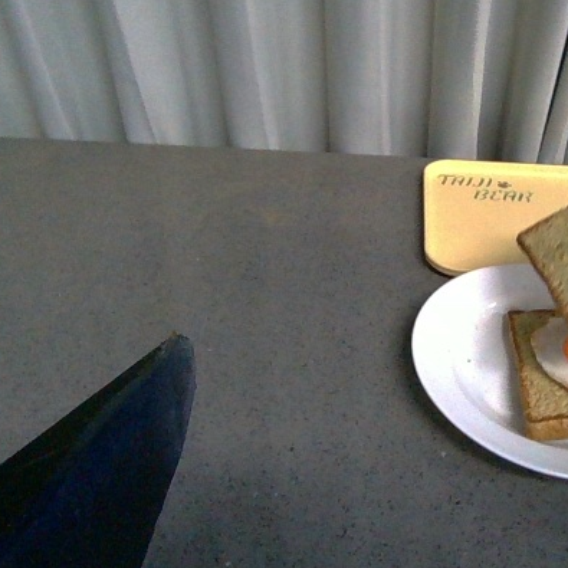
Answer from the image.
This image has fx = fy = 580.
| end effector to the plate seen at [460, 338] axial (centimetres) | 25.6 |
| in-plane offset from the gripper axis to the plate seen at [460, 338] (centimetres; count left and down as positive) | [-6.0, 21.2] |
